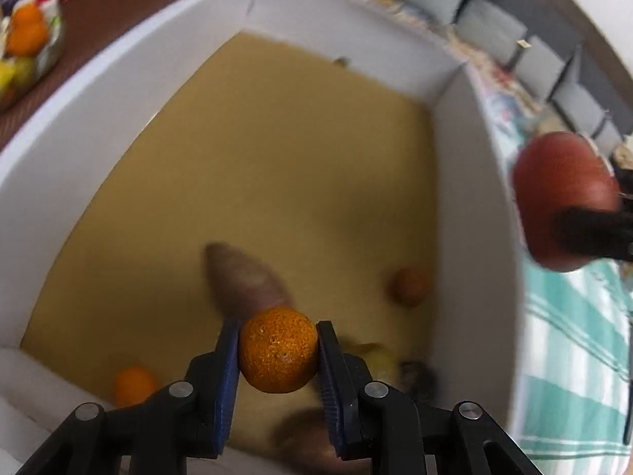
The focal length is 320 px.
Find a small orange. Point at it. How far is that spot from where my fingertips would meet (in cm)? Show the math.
Where the fingertips would meet: at (275, 331), depth: about 13.1 cm
Small orange: at (278, 340), depth: about 10.4 cm
Ahead = object depth - fingertip depth = 10.4 - 13.1 = -2.7 cm
Right of the fingertips: about 0.1 cm
Down from the fingertips: about -0.4 cm
Distance = sqrt(ahead^2 + right^2 + down^2) = sqrt((-2.7)^2 + 0.1^2 + (-0.4)^2) = 2.7 cm
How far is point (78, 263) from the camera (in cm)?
19.1
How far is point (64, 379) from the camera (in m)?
0.158
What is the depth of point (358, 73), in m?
0.372
